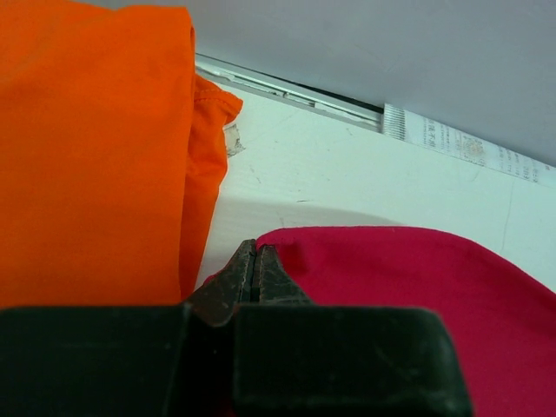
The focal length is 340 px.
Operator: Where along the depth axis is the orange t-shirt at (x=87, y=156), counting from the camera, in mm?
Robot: That's 176 millimeters.
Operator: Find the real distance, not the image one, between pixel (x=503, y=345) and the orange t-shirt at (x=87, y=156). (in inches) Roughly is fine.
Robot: Somewhere around 12 inches.
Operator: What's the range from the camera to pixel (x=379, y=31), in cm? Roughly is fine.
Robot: 26 centimeters from the camera.
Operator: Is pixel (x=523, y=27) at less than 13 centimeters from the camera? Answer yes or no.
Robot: No
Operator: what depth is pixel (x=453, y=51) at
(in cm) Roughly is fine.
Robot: 27 centimeters from the camera.
